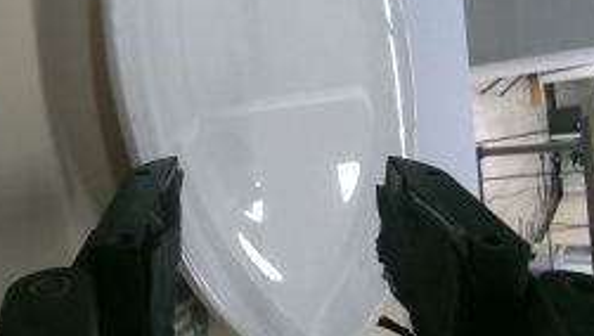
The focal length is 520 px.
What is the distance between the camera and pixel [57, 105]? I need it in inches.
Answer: Estimated at 4.3 inches.
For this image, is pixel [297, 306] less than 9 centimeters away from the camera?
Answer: No
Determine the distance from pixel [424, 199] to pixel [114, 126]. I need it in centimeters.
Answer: ~7.8 centimeters
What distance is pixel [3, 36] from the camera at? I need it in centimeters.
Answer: 10.0 centimeters or so.
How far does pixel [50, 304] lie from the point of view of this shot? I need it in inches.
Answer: Close to 2.3 inches.
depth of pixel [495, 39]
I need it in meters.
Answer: Its depth is about 1.579 meters.
